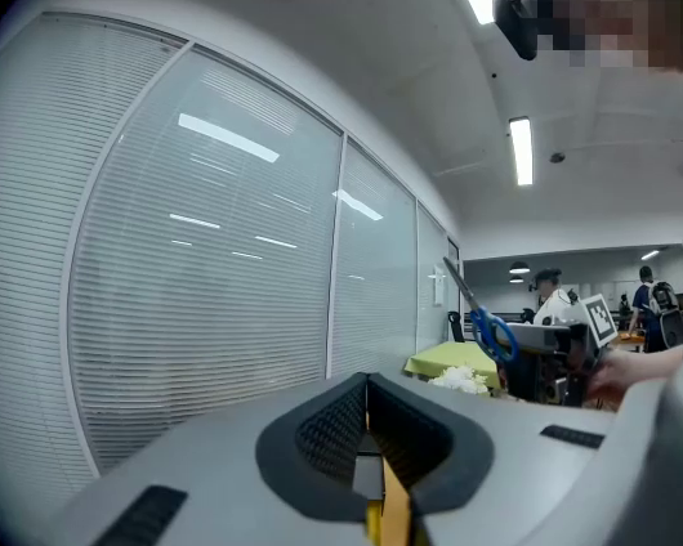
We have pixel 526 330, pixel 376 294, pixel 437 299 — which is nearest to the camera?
pixel 526 330

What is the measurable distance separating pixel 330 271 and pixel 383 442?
994 millimetres

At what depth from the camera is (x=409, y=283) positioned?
1699 millimetres

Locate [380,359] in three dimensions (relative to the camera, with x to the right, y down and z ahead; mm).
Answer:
(278, 630, 1307)

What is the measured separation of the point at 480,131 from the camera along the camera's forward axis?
6.746ft

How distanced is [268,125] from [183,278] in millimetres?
831

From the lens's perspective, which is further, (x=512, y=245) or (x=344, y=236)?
(x=512, y=245)

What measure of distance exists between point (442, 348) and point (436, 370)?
600mm

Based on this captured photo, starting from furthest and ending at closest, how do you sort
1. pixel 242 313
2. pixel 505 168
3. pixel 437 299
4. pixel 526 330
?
pixel 505 168 > pixel 437 299 > pixel 242 313 > pixel 526 330

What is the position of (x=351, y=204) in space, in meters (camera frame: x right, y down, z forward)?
(0.059, -0.450, 1.230)

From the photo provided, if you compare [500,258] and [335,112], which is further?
[500,258]

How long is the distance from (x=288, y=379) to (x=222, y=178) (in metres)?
0.920

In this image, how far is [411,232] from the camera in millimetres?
1845

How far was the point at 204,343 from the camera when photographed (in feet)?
2.023

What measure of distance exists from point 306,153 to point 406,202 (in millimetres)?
1180

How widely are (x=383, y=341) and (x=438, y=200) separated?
239.1 cm

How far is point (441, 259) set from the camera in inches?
97.37

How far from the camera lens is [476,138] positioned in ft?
7.190

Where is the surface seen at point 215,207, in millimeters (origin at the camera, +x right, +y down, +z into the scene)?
(-495, -257, 686)

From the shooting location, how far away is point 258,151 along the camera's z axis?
0.813m

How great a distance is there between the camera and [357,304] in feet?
3.901

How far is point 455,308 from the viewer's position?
292.3 cm

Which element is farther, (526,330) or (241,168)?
(241,168)
